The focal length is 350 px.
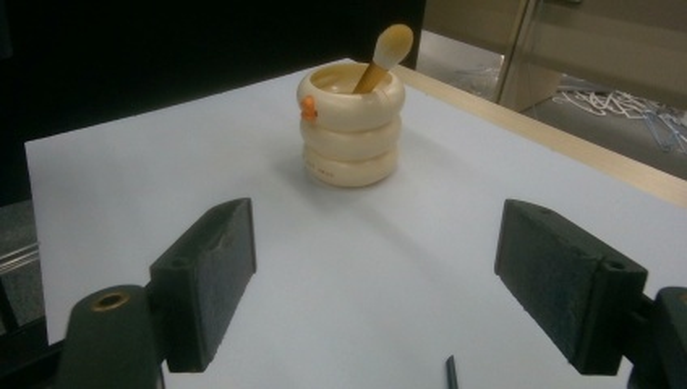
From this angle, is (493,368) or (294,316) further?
(294,316)

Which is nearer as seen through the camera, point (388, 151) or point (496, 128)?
point (388, 151)

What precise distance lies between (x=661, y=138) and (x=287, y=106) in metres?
2.046

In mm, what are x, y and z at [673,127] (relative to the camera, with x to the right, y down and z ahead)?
(1689, -349, 1792)

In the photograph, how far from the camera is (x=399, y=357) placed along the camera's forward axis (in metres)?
0.227

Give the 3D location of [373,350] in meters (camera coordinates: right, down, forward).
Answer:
(0.020, 0.102, 0.230)

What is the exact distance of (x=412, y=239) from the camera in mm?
307

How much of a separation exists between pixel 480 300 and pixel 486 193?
0.431 ft

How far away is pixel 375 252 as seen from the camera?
296 mm

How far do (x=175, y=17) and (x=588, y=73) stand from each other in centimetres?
154.2

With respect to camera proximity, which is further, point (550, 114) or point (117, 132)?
point (550, 114)

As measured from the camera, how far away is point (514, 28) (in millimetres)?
1573

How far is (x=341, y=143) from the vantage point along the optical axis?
0.320 m

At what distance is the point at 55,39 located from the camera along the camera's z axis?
81.6 cm

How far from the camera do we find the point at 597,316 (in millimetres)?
63

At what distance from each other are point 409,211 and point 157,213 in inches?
9.32

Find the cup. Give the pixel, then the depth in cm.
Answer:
(350, 138), 31.8 cm

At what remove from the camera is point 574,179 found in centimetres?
37.3
